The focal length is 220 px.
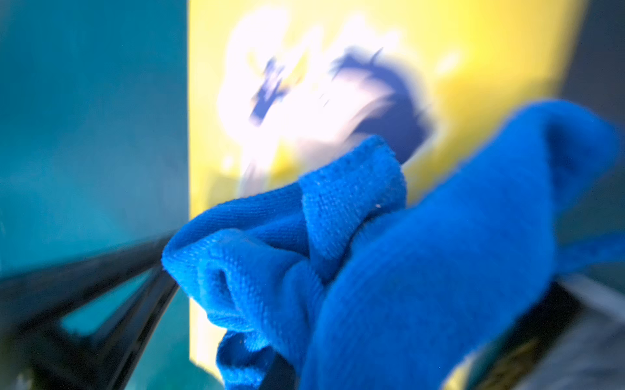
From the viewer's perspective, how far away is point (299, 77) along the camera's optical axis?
10.2cm

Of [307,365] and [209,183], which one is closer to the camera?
[307,365]

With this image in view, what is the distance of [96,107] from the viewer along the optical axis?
16.6 centimetres

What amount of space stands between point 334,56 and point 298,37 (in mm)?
19

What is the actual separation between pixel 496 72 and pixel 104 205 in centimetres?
26.1

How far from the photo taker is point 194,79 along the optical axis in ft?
0.416

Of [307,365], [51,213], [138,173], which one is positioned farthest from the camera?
[51,213]

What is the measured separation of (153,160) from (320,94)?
0.125 m

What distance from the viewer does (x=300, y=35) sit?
9.9 centimetres

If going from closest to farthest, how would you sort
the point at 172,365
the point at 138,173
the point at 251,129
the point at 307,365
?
the point at 307,365 < the point at 251,129 < the point at 138,173 < the point at 172,365

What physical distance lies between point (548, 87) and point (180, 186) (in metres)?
0.182

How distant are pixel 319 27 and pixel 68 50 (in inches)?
8.26

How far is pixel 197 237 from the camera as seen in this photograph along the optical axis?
93 millimetres

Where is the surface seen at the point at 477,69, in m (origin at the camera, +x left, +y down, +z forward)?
(-0.060, -0.041, 0.079)

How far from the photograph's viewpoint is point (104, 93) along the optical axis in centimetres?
16.0

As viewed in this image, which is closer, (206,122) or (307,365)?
(307,365)

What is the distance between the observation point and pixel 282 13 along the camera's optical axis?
10.1cm

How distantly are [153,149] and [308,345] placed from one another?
15.1cm

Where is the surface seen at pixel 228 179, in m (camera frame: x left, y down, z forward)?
(0.048, -0.006, 0.128)

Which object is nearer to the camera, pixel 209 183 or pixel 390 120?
pixel 390 120

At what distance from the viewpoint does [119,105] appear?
0.156 metres

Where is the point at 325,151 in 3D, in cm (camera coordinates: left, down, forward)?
(-0.7, -1.7, 10.3)

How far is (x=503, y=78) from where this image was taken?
0.252ft
